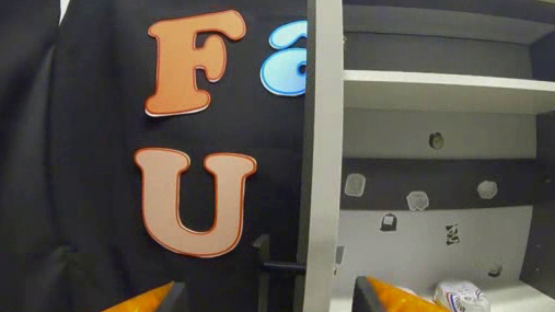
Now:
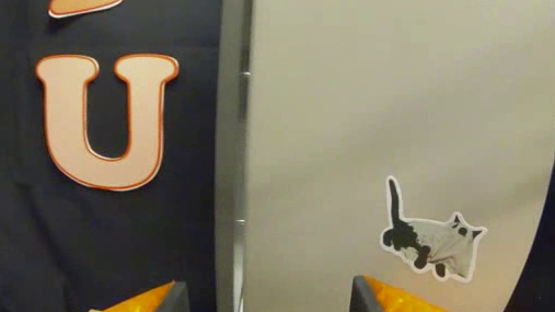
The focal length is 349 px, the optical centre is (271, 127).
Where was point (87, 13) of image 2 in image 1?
[178, 115]
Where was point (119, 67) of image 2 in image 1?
[208, 162]
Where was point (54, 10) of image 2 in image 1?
[149, 109]
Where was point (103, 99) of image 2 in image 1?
[193, 186]
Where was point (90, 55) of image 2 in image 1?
[182, 150]
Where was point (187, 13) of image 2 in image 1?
[263, 120]
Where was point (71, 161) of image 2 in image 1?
[163, 232]
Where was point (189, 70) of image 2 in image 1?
[265, 167]
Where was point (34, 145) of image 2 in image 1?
[129, 217]
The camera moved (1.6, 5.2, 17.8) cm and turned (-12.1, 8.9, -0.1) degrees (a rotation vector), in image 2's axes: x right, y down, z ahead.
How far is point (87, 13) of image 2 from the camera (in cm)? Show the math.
Same point in image 1: (178, 115)
Lens distortion: too large to triangulate
Estimated depth ≈ 63.0 cm
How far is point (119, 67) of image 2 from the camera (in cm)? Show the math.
Same point in image 1: (208, 162)
Lens distortion: too large to triangulate
Estimated depth ≈ 64.1 cm
